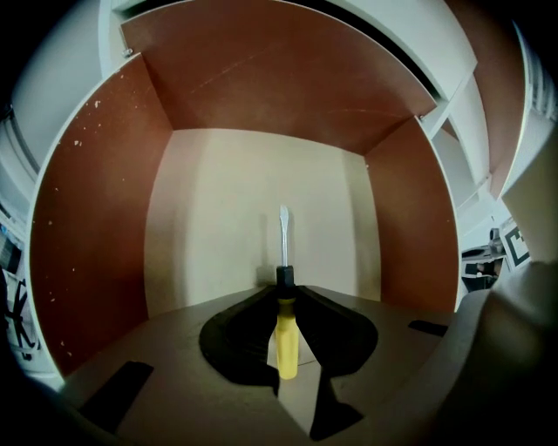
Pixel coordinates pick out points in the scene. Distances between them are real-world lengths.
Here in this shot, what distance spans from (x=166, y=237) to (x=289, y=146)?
0.16 metres

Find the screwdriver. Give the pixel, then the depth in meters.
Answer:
(285,335), 0.096 meters

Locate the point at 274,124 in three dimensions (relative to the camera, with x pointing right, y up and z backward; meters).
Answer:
(-0.009, 0.113, -0.131)

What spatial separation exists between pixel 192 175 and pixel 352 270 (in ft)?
0.67

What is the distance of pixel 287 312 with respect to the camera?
0.316 feet

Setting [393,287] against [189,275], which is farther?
[393,287]

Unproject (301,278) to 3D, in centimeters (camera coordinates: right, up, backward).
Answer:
(1.9, -5.6, -12.4)

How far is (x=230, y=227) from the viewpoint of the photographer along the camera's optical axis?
11.6 centimetres

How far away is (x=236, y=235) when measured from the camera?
0.382 ft

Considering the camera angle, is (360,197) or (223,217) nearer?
(223,217)

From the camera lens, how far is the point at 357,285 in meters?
0.14

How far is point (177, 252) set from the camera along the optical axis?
0.10 metres

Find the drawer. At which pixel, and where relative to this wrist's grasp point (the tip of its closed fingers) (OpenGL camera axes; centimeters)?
(227, 218), offset (-5.9, 5.7, -0.7)

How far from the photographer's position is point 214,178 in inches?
4.72

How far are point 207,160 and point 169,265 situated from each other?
11.0cm

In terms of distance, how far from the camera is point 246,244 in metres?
0.12

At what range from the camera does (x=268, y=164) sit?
0.14 metres

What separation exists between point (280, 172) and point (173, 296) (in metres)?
0.16

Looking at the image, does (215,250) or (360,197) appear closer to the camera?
(215,250)
